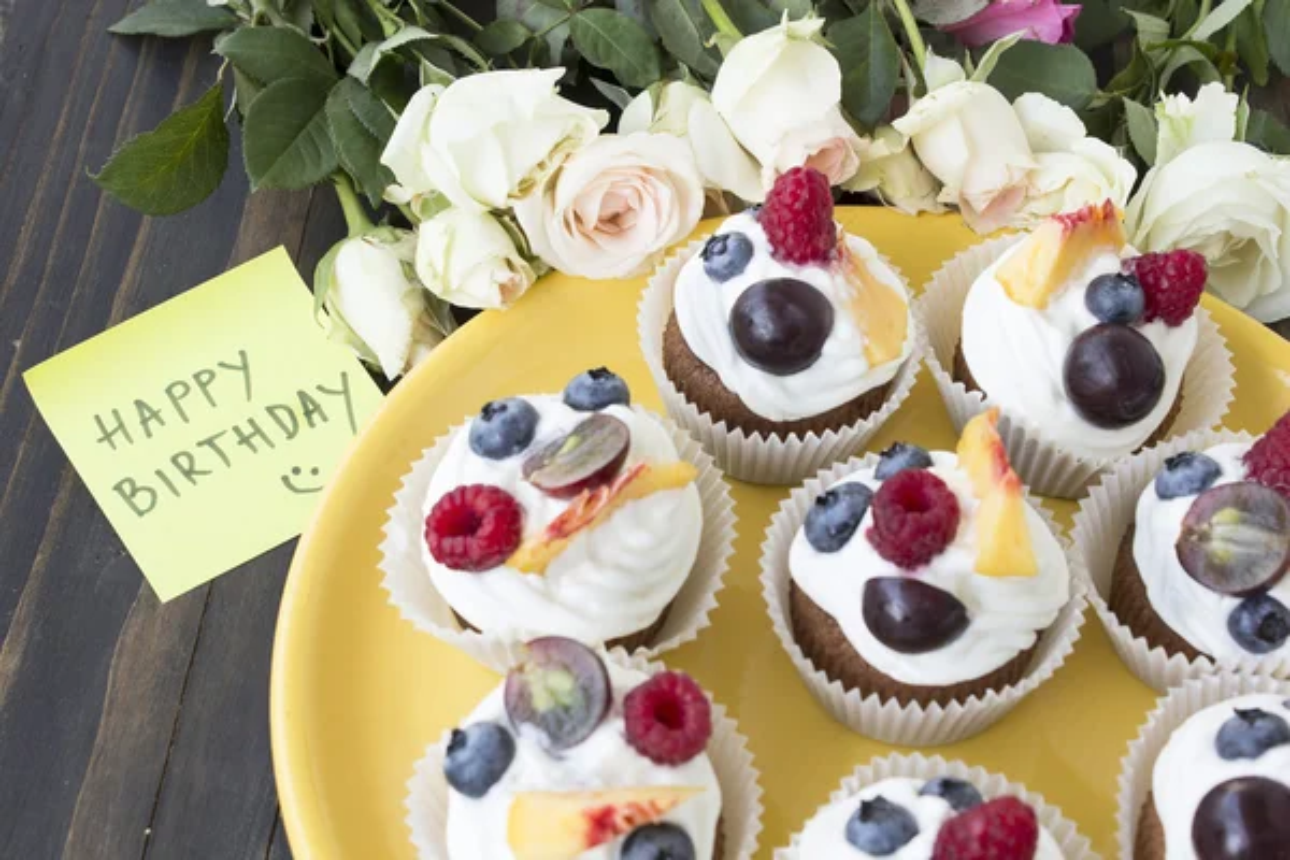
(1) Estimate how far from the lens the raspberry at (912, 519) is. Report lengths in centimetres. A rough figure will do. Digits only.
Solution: 41
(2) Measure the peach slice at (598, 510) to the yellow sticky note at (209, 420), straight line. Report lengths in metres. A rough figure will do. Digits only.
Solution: 0.17
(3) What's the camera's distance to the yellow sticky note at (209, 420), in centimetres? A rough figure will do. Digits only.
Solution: 54
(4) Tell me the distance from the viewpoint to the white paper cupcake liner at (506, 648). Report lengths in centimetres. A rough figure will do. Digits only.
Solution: 43
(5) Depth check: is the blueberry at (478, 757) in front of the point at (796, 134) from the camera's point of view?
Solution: yes
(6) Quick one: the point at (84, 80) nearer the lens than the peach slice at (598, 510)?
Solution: no
